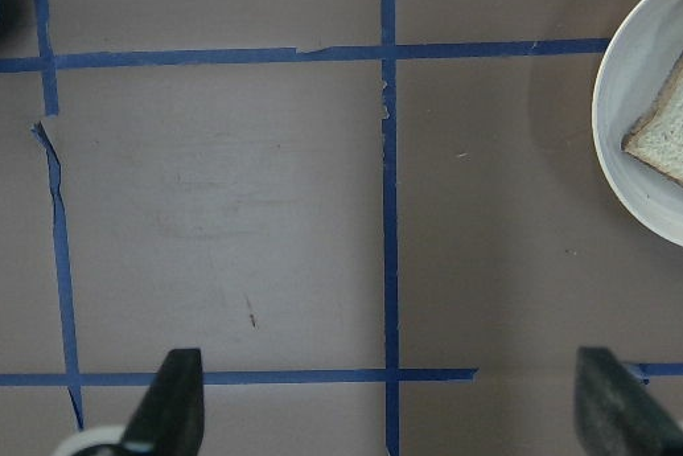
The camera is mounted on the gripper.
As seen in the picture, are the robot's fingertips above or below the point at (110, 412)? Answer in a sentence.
The robot's fingertips appear above the point at (110, 412) in the picture.

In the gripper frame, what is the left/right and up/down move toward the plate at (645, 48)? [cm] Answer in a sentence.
Aligning the claw with the plate at (645, 48) in the gripper frame takes 19.4 cm right and 9.3 cm up.

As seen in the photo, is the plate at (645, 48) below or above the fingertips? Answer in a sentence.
In the photo, the plate at (645, 48) is above the fingertips.

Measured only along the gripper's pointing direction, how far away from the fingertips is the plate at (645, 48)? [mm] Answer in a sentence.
The fingertips would draw even with the plate at (645, 48) after a forward move of 267 mm.

